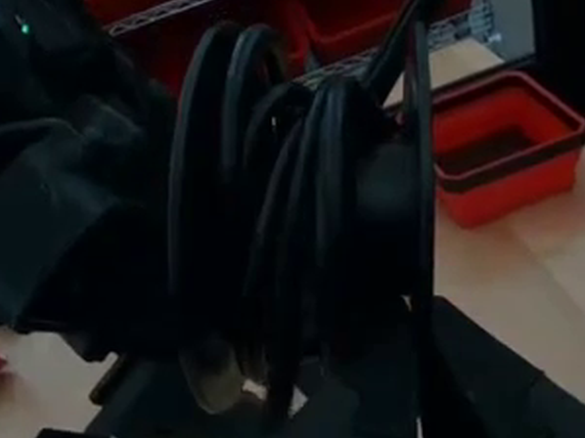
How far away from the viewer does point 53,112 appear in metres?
0.24

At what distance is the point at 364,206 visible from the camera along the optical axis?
11.1cm

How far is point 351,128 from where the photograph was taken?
11.5 centimetres

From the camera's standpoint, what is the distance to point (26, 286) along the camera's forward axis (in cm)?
18.9

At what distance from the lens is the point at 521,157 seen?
1.369 ft

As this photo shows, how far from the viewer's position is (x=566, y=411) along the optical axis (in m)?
0.06

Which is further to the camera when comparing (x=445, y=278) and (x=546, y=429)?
(x=445, y=278)

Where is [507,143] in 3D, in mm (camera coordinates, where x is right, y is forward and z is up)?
(175, 497, 61)

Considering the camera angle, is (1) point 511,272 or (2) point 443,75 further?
(2) point 443,75

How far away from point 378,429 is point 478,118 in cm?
48.0

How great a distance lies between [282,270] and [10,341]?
1.532 feet

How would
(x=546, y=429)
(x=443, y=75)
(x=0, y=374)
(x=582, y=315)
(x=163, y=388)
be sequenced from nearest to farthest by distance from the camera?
(x=546, y=429), (x=163, y=388), (x=582, y=315), (x=0, y=374), (x=443, y=75)

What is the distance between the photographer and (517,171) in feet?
1.39

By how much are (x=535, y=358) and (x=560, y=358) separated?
1.4 cm

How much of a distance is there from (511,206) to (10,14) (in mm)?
344

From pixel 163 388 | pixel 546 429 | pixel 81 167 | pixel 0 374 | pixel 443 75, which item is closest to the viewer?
pixel 546 429

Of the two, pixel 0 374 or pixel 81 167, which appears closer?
pixel 81 167

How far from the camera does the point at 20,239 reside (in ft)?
0.63

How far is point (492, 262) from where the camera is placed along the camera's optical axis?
0.42 metres

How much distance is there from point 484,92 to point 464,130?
0.04 metres

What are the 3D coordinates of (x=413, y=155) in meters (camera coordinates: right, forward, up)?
(0.022, 0.114, 0.012)

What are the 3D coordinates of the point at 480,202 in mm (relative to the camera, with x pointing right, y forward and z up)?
(134, 437, 12)
